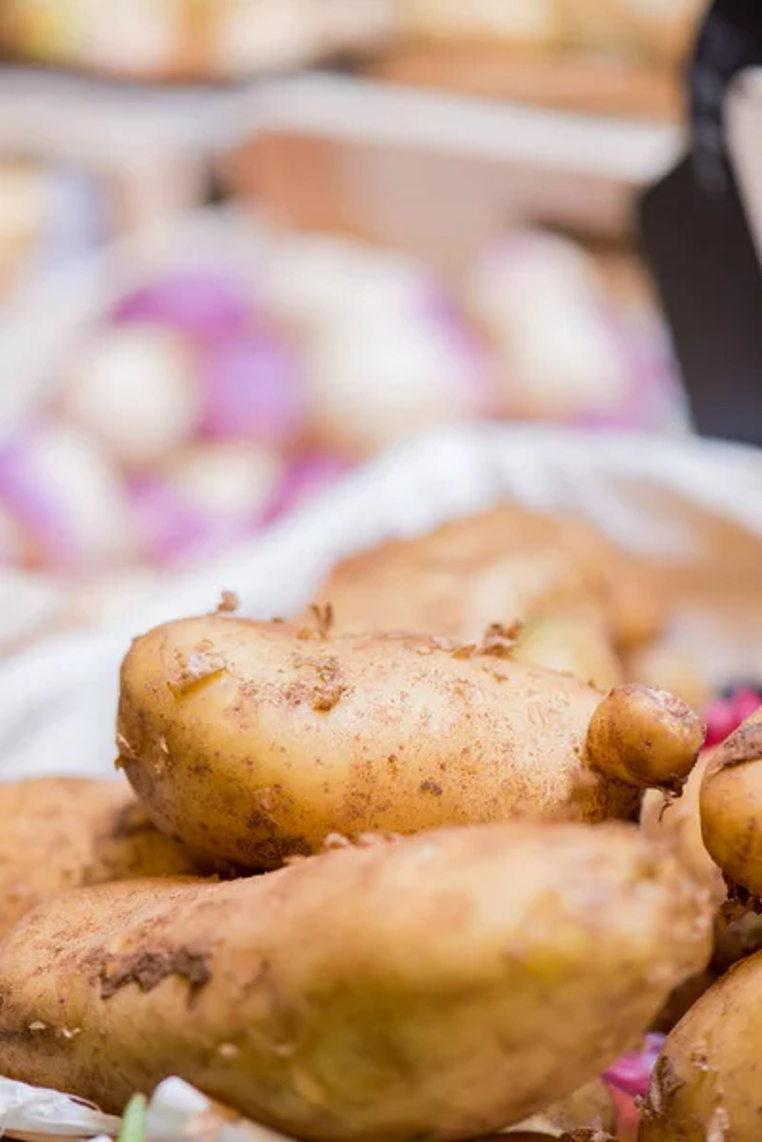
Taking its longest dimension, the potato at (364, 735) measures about 110 millimetres.
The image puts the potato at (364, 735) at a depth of 377 millimetres.
